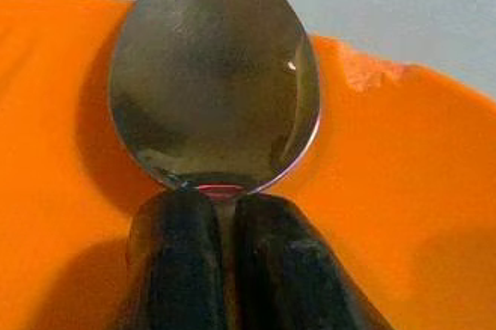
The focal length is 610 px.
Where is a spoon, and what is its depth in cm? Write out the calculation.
Position in the image: (214, 68)
Edge pixels: (134, 2), (294, 161)
Size in the image = √((294 - 134)² + (161 - 2)²) = 226 px
Real size ≈ 4.5 cm
Depth = focal length × real size / size in the image = 610 × 4.5 / 226 = 12.1 cm
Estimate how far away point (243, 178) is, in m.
0.11
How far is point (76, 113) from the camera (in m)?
0.12
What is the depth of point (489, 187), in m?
0.11
